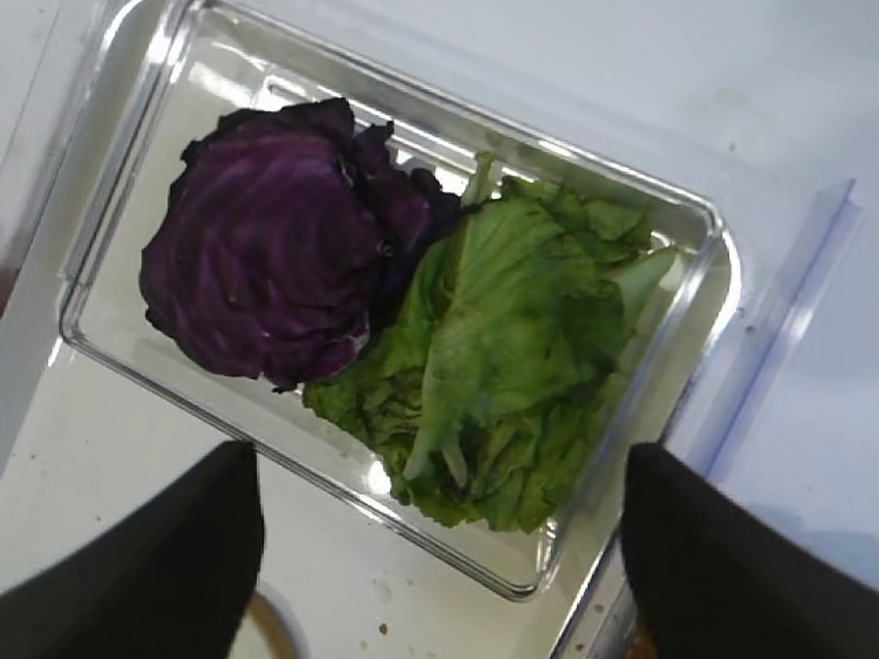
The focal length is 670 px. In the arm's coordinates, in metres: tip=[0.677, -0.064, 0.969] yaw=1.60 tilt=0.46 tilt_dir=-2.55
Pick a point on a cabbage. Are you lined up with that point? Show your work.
Cabbage: at (268, 262)
Where the gripper would land: (523, 409)
Gap right in the image: about -0.084 m
Gap up in the image: about 0.049 m
Image right, in the arm's axes = (cos(yaw), sin(yaw)) = (cos(1.60), sin(1.60)) = (-0.029, 1.000)
Image up, in the arm's axes = (-sin(yaw), cos(yaw)) = (-1.000, -0.029)
Move = gap right * image right + gap up * image up = -0.084 * (-0.029, 1.000) + 0.049 * (-1.000, -0.029) = (-0.047, -0.085) m
Goal = tip + move = (0.677, -0.064) + (-0.047, -0.085) = (0.630, -0.149) m
Length of the move = sqrt((-0.047)^2 + (-0.085)^2) = 0.097 m
Lined up (within 0.02 m)? 0.097 >= 0.02, so no
